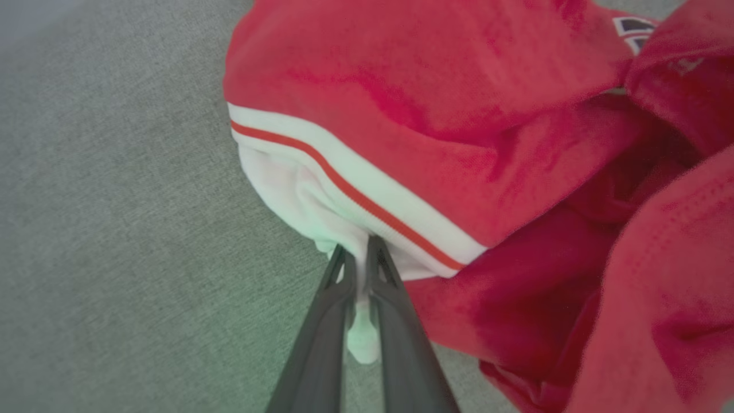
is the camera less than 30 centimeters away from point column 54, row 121 yes
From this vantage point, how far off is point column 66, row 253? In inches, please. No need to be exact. 6 inches
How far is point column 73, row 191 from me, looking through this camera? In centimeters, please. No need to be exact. 15 centimeters
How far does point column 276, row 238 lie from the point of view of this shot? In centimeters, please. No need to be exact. 14 centimeters
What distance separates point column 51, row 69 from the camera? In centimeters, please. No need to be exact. 16 centimeters
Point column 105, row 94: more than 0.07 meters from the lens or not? yes
